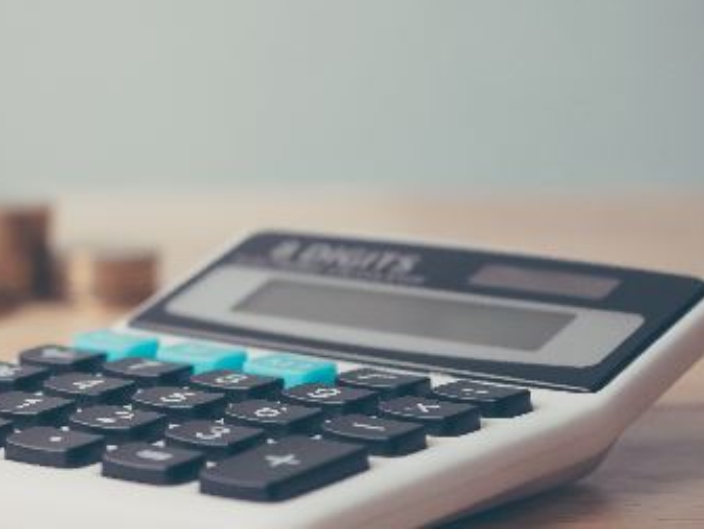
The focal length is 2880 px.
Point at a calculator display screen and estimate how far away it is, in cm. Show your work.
Pixel: (406, 314)
Endpoints: (239, 302), (569, 323)
Span in pixels = √((569 - 239)² + (323 - 302)²) = 331 px
Real span ≈ 5.1 cm
Distance from the camera = focal length · real span / span in pixels = 2880 · 5.1 / 331 = 44.4 cm
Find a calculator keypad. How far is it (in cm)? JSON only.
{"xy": [182, 412], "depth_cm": 39.0}
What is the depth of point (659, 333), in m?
0.42
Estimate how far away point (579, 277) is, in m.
0.44
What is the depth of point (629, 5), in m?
0.90
